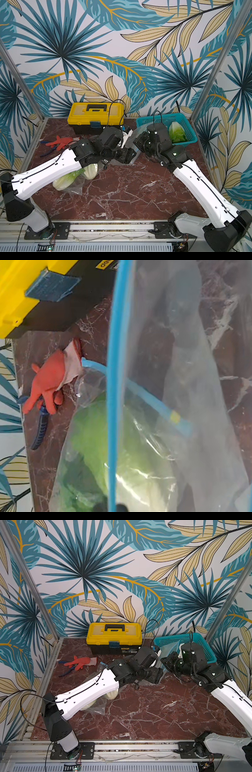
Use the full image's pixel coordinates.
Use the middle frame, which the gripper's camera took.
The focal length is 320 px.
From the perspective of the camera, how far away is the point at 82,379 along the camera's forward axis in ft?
1.852

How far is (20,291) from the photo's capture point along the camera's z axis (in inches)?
17.03

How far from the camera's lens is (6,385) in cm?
86.7

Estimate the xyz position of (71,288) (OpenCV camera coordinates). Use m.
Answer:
(-0.080, -0.133, 0.440)

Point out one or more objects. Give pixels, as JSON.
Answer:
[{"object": "clear zipper bag", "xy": [201, 354]}]

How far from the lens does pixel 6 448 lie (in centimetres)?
82.5

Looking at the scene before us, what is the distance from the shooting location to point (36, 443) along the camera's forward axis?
2.334ft

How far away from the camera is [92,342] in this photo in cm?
57.7

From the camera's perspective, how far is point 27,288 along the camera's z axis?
425 mm

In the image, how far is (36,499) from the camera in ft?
2.429

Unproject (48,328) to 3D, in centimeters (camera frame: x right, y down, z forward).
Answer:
(-14.8, -10.2, 58.1)
